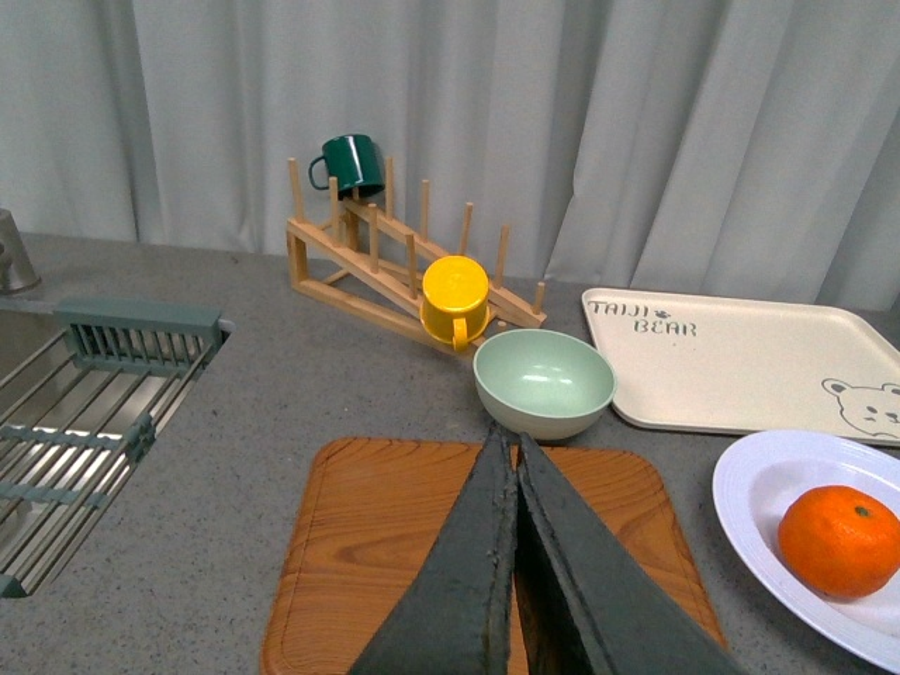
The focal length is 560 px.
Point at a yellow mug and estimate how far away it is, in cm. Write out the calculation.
Pixel: (456, 298)
Opposite edges: (456, 255), (456, 350)
Size in the image = 350 - 255 = 95 px
Physical size ≈ 9.8 cm
Distance from the camera = focal length × physical size / size in the image = 560 × 9.8 / 95 = 57.8 cm
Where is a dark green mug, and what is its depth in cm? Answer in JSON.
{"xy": [349, 163], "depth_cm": 70.5}
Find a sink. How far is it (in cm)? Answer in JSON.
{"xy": [83, 422], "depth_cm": 61.2}
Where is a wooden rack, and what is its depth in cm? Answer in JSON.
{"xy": [370, 263], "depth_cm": 66.8}
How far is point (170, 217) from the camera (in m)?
0.79
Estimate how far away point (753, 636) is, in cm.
38.5
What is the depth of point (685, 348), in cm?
68.7
